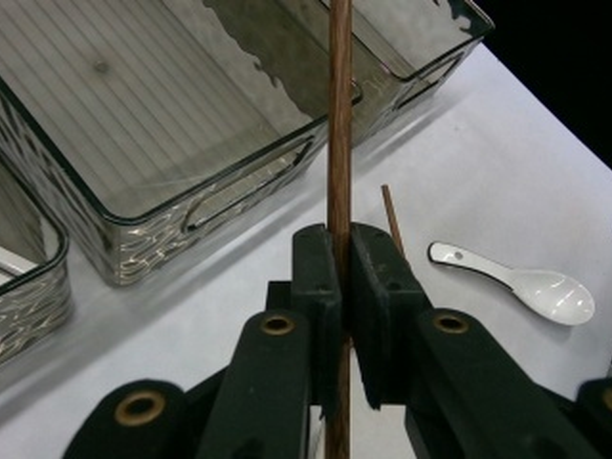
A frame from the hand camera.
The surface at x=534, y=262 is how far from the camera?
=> 341 mm
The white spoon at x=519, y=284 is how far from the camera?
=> 308 mm
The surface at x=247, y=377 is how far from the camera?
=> 58 mm
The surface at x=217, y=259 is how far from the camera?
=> 235 mm
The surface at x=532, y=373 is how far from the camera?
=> 289 mm
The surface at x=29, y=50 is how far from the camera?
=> 244 mm
